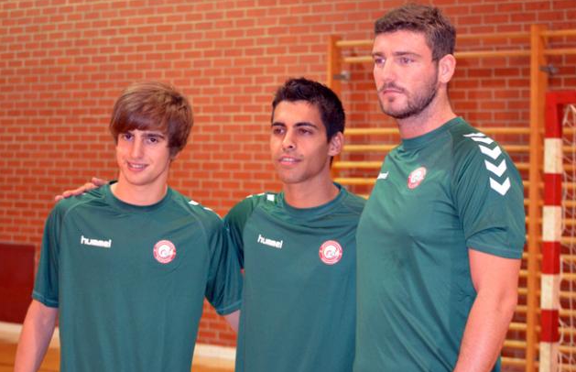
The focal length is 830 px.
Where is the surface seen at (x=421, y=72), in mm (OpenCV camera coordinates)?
(360, -304, 2224)

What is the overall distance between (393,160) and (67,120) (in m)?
6.42

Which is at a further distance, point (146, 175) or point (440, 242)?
point (146, 175)

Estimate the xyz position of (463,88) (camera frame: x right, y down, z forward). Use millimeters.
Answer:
(1363, -756, 6409)

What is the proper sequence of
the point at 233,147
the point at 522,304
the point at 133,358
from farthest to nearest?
1. the point at 233,147
2. the point at 522,304
3. the point at 133,358

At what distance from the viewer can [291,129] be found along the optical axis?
2896 mm

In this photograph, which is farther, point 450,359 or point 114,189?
point 114,189

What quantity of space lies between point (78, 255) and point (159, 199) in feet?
1.06

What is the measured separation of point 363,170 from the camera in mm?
6812

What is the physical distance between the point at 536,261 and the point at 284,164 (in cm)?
363

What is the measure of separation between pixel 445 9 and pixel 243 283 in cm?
423

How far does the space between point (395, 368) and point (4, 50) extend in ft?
24.5

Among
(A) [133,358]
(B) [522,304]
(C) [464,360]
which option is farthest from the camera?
(B) [522,304]

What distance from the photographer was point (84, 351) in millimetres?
2604

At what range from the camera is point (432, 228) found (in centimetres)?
211

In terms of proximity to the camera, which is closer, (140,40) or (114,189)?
(114,189)

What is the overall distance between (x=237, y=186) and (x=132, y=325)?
4.79 m

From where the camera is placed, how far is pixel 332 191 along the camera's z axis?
2905 mm

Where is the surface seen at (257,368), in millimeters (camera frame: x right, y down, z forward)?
(-99, 600, 2706)

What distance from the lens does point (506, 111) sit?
6273 mm

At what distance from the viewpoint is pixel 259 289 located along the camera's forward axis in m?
2.75

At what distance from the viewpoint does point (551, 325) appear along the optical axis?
16.4 feet

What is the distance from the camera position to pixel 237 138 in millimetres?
7394
